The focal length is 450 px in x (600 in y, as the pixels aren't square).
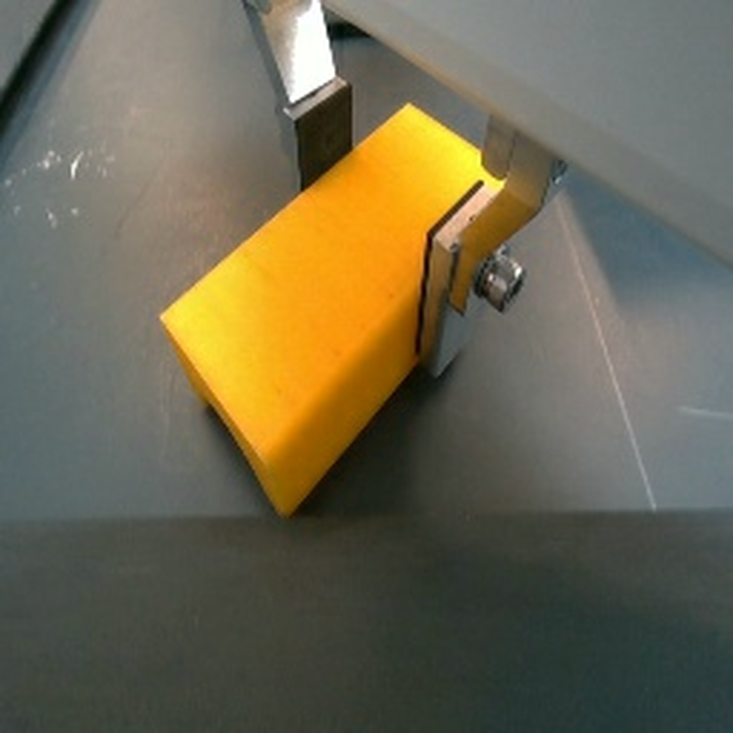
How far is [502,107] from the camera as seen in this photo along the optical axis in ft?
0.217

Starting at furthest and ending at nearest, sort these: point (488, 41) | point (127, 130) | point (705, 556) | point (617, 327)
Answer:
point (127, 130)
point (617, 327)
point (705, 556)
point (488, 41)

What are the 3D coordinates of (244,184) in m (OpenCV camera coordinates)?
(-0.048, -0.058, 0.190)

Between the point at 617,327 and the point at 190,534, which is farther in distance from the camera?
the point at 617,327

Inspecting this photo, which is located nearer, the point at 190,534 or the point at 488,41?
the point at 488,41

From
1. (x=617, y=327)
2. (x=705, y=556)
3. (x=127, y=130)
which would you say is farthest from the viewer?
(x=127, y=130)

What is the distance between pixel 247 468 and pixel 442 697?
84 mm

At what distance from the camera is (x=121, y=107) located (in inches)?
8.65

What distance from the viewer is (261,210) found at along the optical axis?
0.599ft

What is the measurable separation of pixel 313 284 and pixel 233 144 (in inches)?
4.49

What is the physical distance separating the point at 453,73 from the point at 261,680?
76 millimetres

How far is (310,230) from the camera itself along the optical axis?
0.413 feet

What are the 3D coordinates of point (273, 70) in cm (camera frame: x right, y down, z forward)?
(-2.4, -6.3, 12.6)

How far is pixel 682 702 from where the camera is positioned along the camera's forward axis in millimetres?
61

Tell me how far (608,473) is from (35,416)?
0.178m

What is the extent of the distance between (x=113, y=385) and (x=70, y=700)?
0.321 ft

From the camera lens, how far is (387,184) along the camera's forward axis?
13.4 centimetres

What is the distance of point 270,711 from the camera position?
6.1cm

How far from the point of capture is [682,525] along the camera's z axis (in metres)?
0.106

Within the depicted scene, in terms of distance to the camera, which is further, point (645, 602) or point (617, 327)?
point (617, 327)

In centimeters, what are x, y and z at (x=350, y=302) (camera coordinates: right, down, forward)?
(-0.2, -1.2, 11.5)

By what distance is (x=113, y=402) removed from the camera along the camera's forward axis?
0.475 ft

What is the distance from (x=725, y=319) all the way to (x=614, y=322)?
0.037 meters
